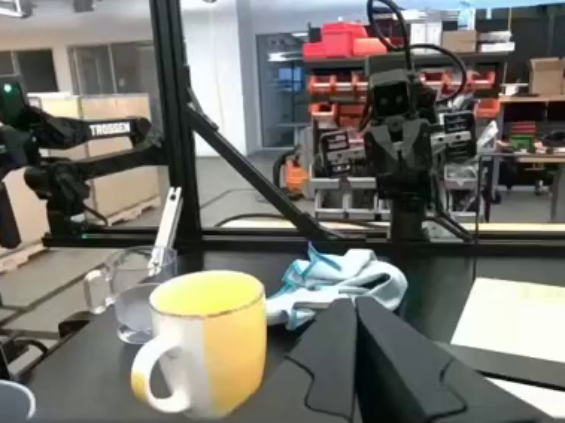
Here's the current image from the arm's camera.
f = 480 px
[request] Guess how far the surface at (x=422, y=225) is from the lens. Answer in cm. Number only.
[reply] 73.7
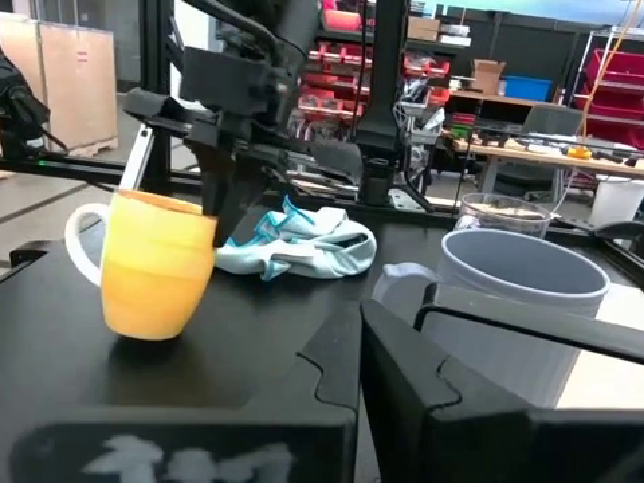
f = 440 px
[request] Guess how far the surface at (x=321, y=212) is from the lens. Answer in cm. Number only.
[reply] 56.4
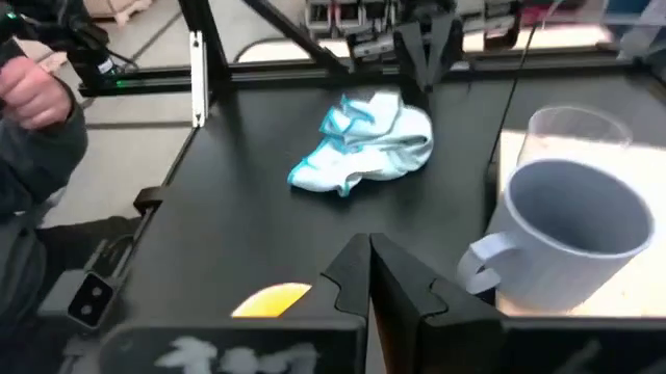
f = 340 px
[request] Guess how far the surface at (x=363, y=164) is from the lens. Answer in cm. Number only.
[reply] 39.8
